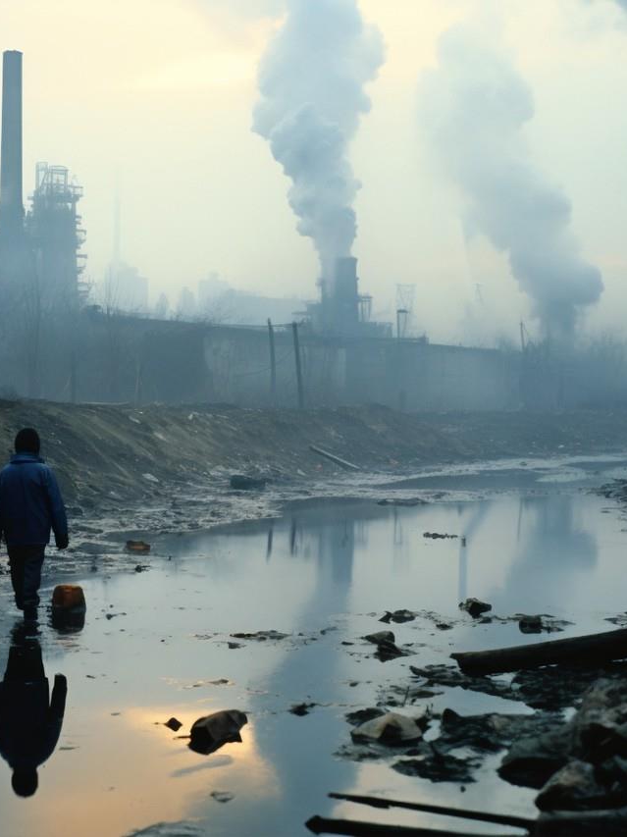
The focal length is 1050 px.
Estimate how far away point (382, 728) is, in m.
5.266
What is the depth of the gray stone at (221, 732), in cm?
530.5
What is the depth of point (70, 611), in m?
8.789
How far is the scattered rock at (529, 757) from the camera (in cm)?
476.6
